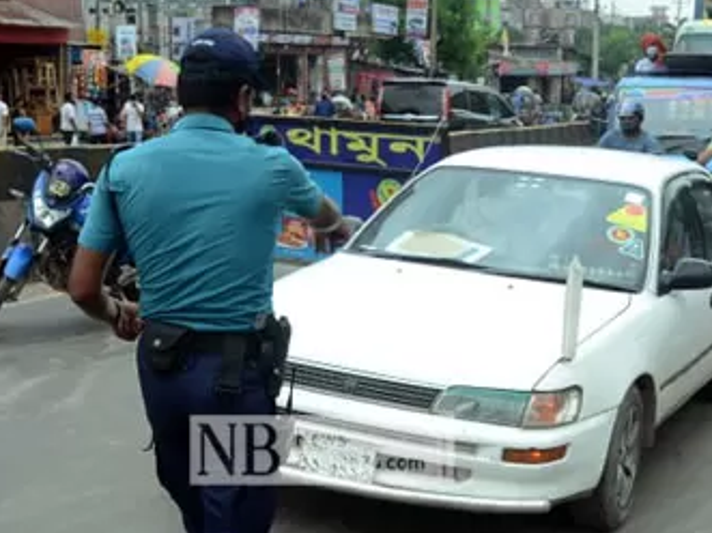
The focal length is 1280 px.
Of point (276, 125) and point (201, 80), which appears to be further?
point (276, 125)

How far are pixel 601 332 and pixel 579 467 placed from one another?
2.23 feet

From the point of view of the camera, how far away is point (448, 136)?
1224 centimetres

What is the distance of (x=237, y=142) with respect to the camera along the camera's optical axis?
11.5 feet

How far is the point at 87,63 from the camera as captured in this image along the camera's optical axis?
41035 millimetres

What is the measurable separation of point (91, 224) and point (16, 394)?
4.49m

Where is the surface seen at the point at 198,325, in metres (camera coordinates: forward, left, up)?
(3.42, 0.42, -0.16)

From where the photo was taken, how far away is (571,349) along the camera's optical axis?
518 cm

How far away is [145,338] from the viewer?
3456 millimetres

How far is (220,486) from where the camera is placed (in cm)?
344

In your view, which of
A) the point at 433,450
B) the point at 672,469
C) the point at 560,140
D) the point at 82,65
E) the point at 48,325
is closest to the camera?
the point at 433,450

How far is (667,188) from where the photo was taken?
676 centimetres

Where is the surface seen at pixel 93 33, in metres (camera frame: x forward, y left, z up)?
(43.01, 8.73, 7.74)

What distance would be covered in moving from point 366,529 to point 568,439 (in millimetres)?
995

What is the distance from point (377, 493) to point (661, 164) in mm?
3006

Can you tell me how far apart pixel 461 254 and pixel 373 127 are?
6.38 m

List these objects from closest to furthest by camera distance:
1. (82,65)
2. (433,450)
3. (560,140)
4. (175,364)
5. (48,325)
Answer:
(175,364), (433,450), (48,325), (560,140), (82,65)

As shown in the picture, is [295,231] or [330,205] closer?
[330,205]

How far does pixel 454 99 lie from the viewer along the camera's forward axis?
23250 mm

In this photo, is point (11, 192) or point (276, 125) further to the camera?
point (276, 125)

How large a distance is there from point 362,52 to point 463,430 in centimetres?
7116

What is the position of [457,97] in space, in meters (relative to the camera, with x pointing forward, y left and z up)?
(23.31, -1.83, 3.04)

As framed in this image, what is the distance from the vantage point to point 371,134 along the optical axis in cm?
1253
